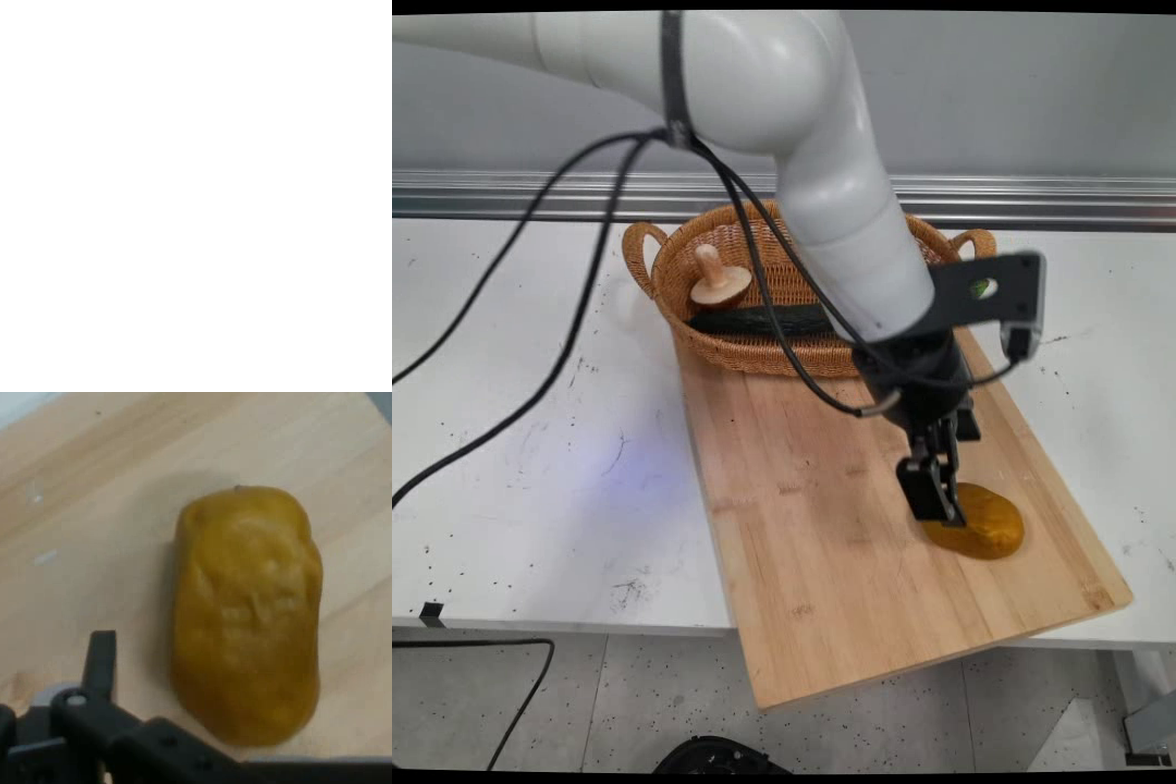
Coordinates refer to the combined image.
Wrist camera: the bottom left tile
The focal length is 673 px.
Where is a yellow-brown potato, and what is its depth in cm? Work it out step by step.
Location: (246, 612)
Opposite edges: (241, 746), (250, 487)
Apparent size = √((250 − 241)² + (746 − 487)²) = 259 px
True size ≈ 9.4 cm
Distance from the camera = focal length × true size / apparent size = 673 × 9.4 / 259 = 24.4 cm
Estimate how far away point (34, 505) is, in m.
0.288
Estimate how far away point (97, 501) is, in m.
0.289
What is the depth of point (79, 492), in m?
0.290
